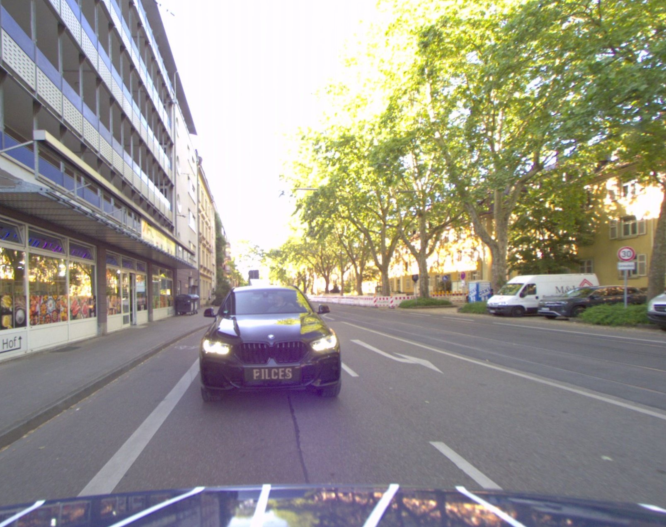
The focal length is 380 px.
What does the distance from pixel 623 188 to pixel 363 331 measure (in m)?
28.0

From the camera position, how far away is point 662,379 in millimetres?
7550

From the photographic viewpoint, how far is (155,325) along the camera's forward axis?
16.5m

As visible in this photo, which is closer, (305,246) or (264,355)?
(264,355)

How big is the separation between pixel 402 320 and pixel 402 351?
998cm

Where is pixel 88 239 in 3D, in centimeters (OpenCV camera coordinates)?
(-746, -77, 1040)

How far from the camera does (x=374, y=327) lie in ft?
55.9

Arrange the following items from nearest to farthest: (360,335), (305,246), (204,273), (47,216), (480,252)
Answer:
(47,216) → (360,335) → (204,273) → (480,252) → (305,246)

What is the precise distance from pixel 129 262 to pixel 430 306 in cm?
2684

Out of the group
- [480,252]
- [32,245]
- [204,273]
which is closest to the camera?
[32,245]

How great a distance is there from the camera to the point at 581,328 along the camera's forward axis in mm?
17867

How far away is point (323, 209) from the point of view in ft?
125

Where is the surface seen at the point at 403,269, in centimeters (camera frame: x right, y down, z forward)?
(1159, 139, 7148)

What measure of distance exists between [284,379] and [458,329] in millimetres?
12924

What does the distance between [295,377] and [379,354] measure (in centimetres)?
554

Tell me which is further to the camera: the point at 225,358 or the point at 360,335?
the point at 360,335

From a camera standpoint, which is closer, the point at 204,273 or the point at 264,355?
the point at 264,355

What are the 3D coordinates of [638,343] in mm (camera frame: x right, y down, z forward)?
(8399, 2348, 12253)

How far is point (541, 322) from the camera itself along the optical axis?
66.8 feet

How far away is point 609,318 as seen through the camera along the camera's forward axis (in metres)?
17.6

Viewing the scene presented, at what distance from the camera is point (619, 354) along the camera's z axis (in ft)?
33.7

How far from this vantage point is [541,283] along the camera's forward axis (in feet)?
76.3

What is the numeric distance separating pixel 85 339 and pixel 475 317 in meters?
21.3
